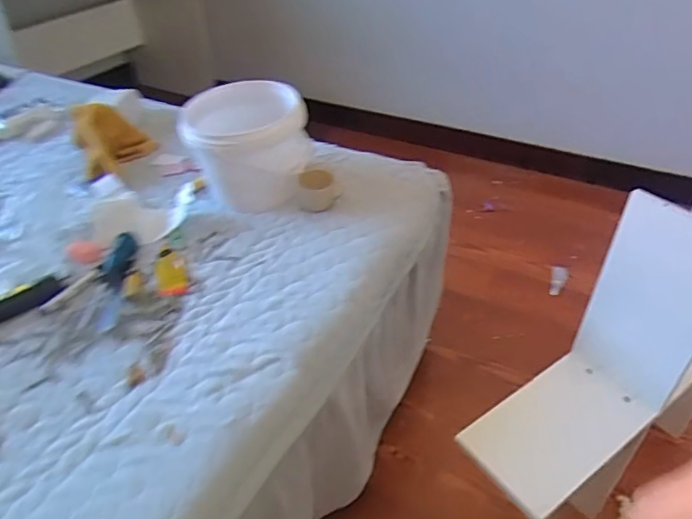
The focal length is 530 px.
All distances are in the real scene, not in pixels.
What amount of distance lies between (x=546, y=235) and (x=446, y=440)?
750 millimetres

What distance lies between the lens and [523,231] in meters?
1.560

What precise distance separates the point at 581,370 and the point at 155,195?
0.765m

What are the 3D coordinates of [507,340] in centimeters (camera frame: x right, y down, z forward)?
(37.5, 18.8, 124.1)

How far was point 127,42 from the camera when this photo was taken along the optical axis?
87.09 inches

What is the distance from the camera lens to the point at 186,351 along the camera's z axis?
69.1 centimetres

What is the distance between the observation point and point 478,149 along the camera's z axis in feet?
6.111

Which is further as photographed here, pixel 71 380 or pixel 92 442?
pixel 71 380

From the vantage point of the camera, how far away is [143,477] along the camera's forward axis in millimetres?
556

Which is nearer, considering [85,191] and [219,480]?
[219,480]

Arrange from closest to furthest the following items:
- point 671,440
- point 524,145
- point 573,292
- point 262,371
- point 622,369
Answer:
1. point 262,371
2. point 622,369
3. point 671,440
4. point 573,292
5. point 524,145

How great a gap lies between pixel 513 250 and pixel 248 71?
1.732m

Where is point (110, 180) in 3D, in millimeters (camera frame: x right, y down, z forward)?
(-428, -144, 970)

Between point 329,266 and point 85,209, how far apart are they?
455 millimetres

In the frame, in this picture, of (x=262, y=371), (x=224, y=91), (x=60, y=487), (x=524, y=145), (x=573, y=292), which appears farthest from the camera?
(x=524, y=145)

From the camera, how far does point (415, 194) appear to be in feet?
3.099

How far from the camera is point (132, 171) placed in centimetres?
102.0

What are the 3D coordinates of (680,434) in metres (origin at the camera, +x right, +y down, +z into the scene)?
(0.657, 0.344, 1.047)

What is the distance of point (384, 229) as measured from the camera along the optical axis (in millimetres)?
861

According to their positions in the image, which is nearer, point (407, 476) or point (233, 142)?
point (233, 142)

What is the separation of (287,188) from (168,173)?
0.280 m

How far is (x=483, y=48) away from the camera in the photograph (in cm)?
112.4

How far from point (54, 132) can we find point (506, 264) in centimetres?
114.5
